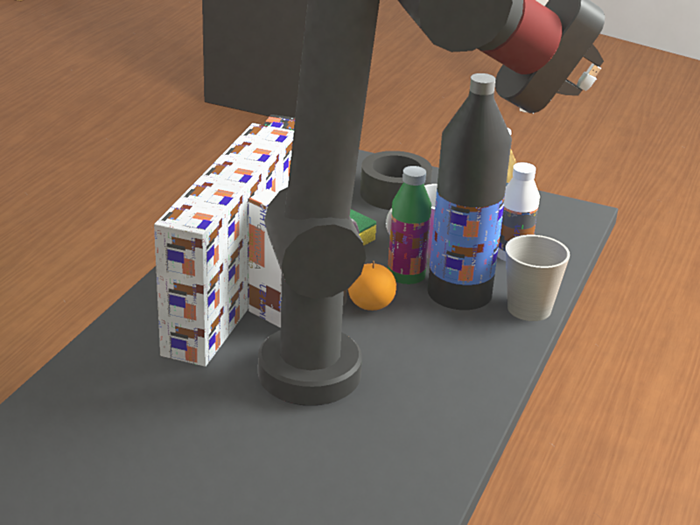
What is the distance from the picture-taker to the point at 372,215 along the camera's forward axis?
1.787 metres

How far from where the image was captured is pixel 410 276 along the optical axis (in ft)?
5.314

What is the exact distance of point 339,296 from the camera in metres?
1.360

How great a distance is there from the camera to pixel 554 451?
2288 mm

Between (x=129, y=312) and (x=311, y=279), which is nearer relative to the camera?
(x=311, y=279)

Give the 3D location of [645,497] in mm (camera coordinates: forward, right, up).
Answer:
(2189, 543, -432)

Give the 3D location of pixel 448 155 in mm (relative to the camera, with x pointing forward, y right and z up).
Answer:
(1480, 122, 133)

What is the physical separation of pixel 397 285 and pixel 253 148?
27.4cm

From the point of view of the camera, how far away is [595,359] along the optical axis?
2.557m

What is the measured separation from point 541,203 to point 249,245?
0.550 m

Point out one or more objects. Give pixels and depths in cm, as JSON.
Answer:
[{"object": "bottle", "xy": [519, 206], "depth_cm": 164.1}, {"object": "plug", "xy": [588, 77], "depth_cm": 131.2}]

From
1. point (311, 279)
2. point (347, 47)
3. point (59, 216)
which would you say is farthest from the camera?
point (59, 216)

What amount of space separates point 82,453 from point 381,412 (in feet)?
1.117

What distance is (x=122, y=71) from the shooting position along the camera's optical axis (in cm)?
379.6

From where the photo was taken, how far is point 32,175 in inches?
124.55

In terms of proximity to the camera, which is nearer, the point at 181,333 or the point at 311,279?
the point at 311,279

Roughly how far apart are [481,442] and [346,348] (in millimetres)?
201

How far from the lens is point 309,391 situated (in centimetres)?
137.4
